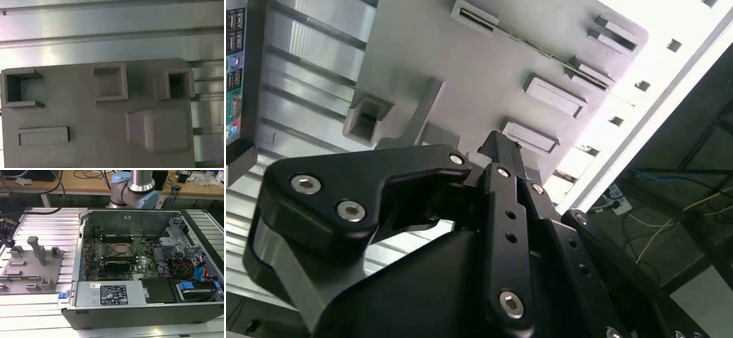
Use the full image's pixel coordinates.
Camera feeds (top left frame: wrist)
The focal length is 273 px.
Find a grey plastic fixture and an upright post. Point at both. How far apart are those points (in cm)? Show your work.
Grey plastic fixture: pixel (81, 117), depth ≈ 30.9 cm
Upright post: pixel (157, 127), depth ≈ 17.2 cm
Offset in the image plane ≈ 5.4 cm
Depth offset = 30.9 - 17.2 = 13.7 cm
Straight-line distance = √(offset in the image plane² + depth offset²) = √(5.4² + 13.7²) = 14.7 cm
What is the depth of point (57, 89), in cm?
31.0
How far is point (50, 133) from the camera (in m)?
0.299
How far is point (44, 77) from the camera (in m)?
0.312
